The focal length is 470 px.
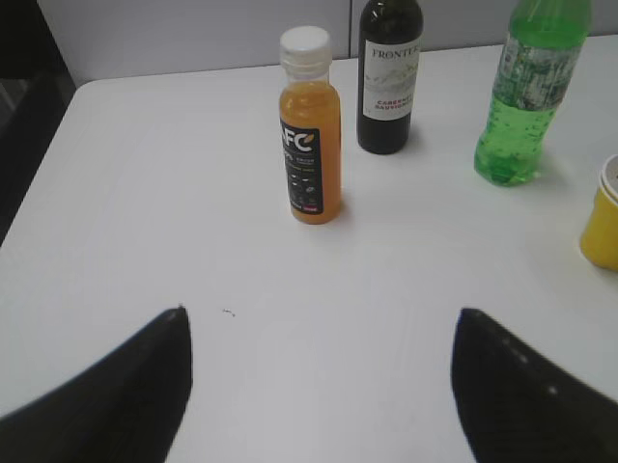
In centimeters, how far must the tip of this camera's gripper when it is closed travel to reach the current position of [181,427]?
26.9

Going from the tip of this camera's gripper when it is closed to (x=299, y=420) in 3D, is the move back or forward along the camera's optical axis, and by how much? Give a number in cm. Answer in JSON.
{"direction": "forward", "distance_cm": 22.3}

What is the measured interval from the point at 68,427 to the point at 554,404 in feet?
0.244

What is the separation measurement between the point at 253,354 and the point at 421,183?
255 mm

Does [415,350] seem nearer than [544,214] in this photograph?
Yes

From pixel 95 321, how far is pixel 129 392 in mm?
357

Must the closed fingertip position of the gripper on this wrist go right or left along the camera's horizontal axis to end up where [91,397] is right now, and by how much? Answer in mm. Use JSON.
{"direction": "left", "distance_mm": 38}

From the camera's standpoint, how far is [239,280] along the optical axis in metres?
0.429

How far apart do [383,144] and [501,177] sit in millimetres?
128

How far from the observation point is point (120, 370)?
0.283ft

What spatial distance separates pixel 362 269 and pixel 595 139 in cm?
33.4

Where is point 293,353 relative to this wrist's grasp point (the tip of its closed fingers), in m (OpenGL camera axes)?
(-0.017, -0.076, -0.258)

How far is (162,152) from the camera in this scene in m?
0.556

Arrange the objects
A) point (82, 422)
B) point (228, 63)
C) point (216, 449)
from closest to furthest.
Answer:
point (82, 422), point (216, 449), point (228, 63)

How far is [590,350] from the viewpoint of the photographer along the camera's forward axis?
1.218 feet

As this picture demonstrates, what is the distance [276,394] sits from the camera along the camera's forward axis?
1.168 feet

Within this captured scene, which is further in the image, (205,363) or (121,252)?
(121,252)

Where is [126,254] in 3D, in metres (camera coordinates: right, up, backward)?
(-0.177, -0.035, -0.453)

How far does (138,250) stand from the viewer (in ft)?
1.496

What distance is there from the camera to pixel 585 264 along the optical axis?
1.403 feet

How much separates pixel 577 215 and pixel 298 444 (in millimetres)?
343

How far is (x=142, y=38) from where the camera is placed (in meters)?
0.633

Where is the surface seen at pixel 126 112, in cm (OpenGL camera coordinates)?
(-24.0, 13.6, -61.4)

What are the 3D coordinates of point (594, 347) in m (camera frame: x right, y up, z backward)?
(0.220, -0.101, -0.373)

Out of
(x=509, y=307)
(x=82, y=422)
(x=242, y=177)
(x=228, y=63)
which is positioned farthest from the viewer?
(x=228, y=63)

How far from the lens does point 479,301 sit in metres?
0.406

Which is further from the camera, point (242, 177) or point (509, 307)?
point (242, 177)
